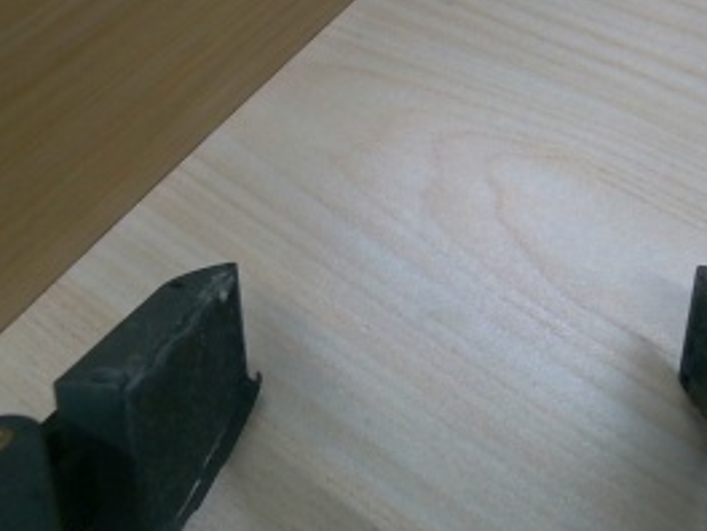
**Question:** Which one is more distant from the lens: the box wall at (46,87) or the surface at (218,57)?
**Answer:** The surface at (218,57).

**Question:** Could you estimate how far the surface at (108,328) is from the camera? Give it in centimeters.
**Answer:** 11.3 cm.

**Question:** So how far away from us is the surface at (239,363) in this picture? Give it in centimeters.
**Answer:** 9.6 cm.

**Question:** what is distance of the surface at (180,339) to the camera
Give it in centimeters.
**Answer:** 7.1 cm.

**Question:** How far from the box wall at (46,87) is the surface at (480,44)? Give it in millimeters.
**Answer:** 96 mm.

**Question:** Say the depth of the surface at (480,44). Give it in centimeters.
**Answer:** 14.2 cm.

